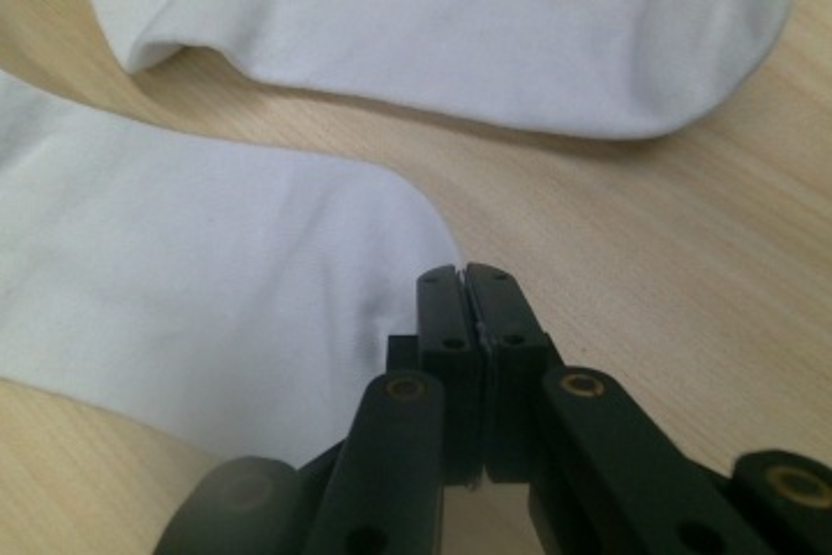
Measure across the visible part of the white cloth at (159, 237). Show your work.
Physical size ≈ 8.3 cm
Opposite edges: (102, 406), (194, 137)
Apparent size = √((194 − 102)² + (406 − 137)²) = 284 px
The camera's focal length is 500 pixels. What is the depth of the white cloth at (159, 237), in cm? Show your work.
Depth = focal length × physical size ÷ apparent size = 500 × 8.3 ÷ 284 = 14.6 cm
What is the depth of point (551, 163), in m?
0.145
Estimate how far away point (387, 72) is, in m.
0.154
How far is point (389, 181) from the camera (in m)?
0.138
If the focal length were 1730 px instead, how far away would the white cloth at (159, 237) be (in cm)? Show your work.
Depth = focal length × physical size ÷ apparent size = 1730 × 8.3 ÷ 284 = 50.6 cm
